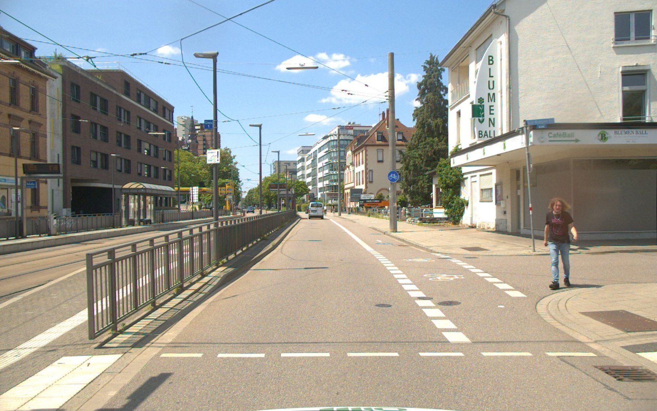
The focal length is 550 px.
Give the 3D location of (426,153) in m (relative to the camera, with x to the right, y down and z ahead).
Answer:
(9.18, -4.54, 54.47)

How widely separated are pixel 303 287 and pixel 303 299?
1323mm

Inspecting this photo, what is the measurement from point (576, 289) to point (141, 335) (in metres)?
7.18

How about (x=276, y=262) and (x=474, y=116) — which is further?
(x=474, y=116)

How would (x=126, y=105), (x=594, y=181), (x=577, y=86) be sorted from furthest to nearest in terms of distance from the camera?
(x=126, y=105) → (x=577, y=86) → (x=594, y=181)

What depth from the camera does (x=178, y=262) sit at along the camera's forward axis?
9.00 meters

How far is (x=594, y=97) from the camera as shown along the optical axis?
24.6 metres

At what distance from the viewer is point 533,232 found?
22348mm

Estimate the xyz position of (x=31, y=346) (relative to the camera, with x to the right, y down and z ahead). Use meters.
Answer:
(-3.29, 1.49, 6.01)

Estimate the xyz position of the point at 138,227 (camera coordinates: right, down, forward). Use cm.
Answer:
(-1326, 162, 3757)

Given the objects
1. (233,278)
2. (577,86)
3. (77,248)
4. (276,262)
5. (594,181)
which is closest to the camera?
(233,278)

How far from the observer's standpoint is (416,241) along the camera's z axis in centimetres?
2187

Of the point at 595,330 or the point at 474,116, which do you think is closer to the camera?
the point at 595,330

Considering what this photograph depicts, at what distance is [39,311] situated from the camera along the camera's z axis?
25.6 feet

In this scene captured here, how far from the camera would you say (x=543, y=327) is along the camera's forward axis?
22.8 ft

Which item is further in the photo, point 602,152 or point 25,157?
point 25,157

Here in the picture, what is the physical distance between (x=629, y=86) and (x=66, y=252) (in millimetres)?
26853

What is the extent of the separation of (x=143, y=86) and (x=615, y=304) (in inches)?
2946

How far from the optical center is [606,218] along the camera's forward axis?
19.1 meters

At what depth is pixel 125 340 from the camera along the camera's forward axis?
6.04 metres

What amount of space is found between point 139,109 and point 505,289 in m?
71.0

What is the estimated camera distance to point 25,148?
44388mm

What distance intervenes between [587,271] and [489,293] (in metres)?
3.37
